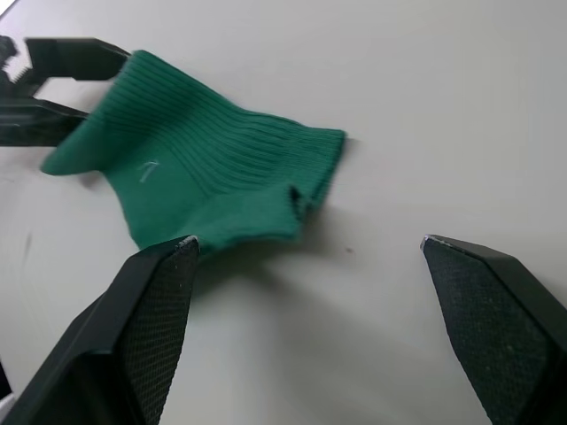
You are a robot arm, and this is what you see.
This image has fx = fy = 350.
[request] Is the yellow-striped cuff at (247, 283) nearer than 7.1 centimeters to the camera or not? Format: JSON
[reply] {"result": null}
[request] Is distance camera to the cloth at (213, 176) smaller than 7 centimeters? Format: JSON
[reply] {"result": false}
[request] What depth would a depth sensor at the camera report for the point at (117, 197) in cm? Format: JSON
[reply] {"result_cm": 17.8}
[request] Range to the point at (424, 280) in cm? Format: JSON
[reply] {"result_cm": 9.8}
